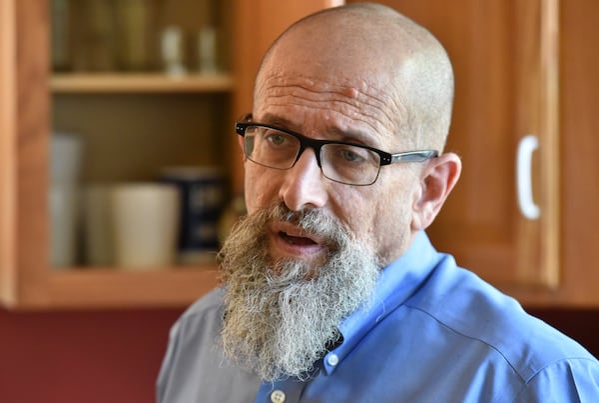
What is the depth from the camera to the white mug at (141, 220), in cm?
268.2
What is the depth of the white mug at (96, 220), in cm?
268.4
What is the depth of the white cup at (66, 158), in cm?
266.8
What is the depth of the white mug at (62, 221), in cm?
264.8
